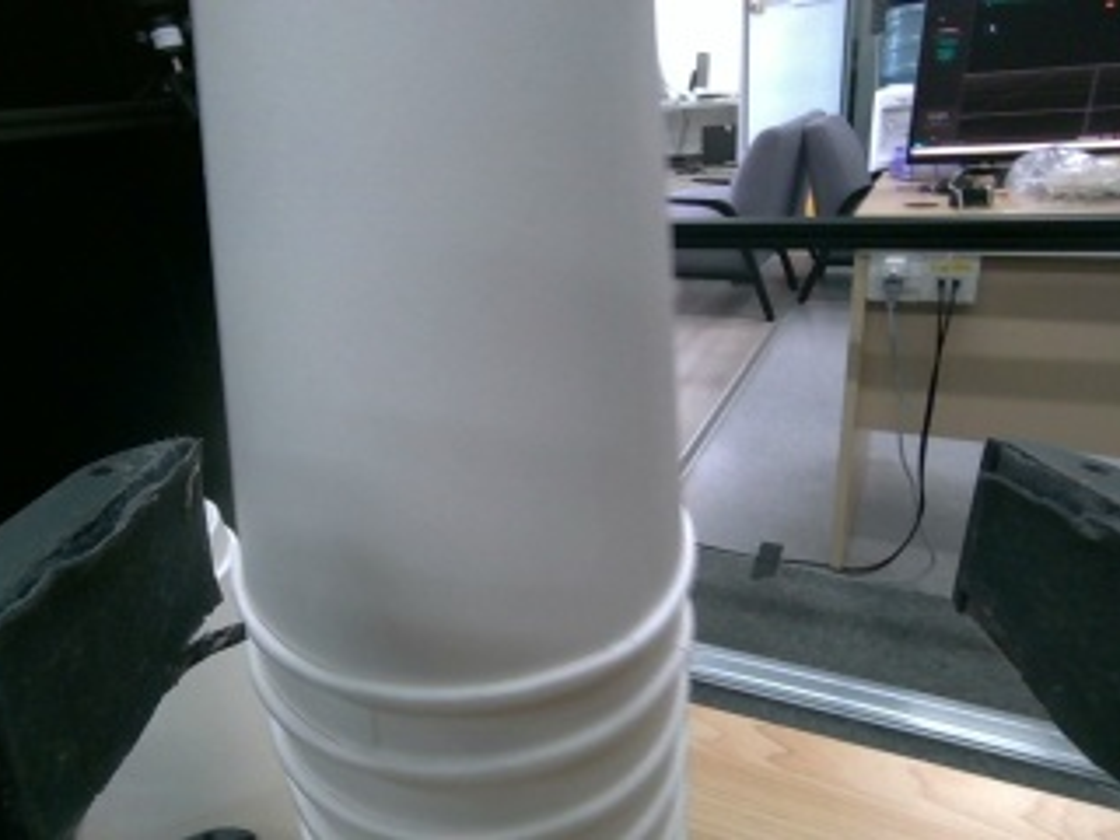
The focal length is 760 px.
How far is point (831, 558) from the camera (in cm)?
166.5
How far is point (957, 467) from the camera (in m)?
1.969
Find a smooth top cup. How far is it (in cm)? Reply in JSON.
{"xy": [446, 351], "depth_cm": 10.1}
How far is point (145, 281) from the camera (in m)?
1.250
